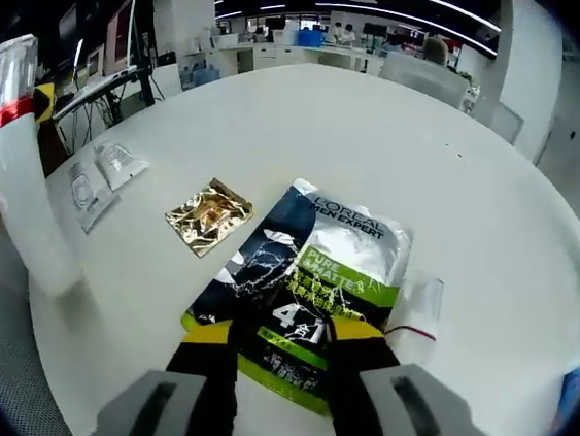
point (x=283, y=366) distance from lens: 10.3 cm
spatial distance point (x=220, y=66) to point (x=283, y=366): 377.1 cm
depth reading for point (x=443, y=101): 66.6 cm
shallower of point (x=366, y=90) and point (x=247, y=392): point (x=247, y=392)
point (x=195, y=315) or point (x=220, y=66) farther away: point (x=220, y=66)
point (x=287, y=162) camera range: 23.7 cm
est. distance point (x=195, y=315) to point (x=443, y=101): 107.7 cm
